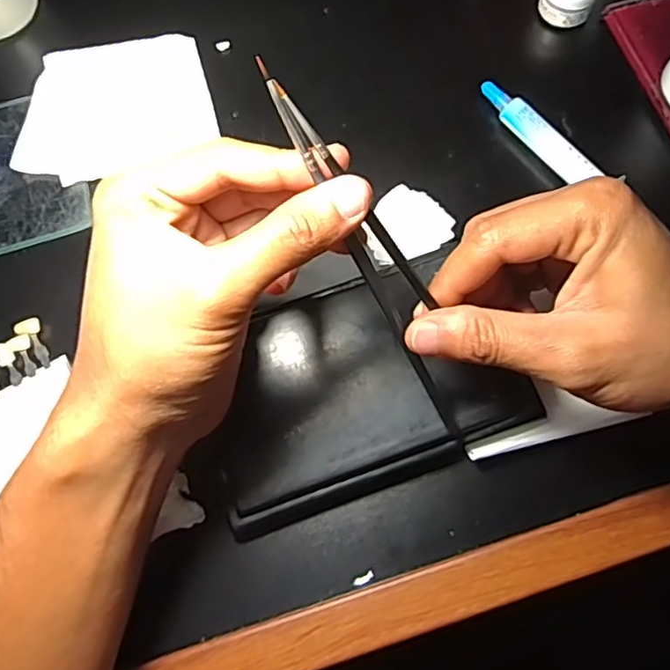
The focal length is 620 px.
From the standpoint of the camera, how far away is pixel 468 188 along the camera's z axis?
344 mm

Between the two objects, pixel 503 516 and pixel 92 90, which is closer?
pixel 503 516

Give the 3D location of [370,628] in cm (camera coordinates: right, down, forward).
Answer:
(1.6, 12.6, 29.0)

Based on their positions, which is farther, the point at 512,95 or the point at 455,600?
the point at 512,95

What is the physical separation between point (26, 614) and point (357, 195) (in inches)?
7.10

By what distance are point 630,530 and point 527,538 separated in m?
0.05

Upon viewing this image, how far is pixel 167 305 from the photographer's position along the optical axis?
0.20 m

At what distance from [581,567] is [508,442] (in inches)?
2.41

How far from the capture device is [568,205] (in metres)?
0.22

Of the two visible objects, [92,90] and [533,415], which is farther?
[92,90]

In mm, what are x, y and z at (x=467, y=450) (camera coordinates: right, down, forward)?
(64, 53, 301)

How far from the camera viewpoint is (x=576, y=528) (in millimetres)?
293

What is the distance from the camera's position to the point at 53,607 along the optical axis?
0.750 ft

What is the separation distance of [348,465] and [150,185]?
15.2 centimetres

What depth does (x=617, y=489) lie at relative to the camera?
0.30 metres

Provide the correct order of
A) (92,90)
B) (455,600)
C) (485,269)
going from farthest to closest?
(92,90) > (455,600) > (485,269)

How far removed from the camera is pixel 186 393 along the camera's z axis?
215 mm

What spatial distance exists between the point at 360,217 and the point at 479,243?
5.1 cm

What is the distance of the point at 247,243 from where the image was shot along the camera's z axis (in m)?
0.20

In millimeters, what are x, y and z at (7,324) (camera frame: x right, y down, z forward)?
(-172, -7, 336)

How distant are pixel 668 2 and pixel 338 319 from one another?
297mm

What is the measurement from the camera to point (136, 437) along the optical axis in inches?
8.69

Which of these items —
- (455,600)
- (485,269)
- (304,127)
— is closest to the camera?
(304,127)
